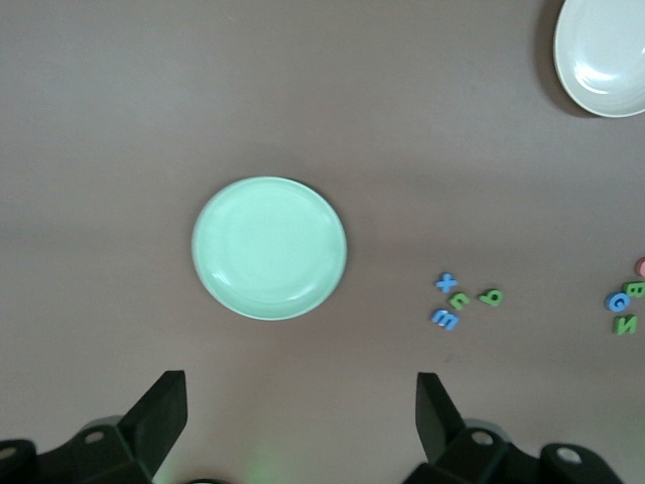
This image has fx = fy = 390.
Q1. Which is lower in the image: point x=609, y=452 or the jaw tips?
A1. point x=609, y=452

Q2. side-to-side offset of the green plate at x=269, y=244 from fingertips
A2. 2.7 in to the left

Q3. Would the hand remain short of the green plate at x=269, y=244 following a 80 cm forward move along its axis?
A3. no

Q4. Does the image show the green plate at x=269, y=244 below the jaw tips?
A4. no

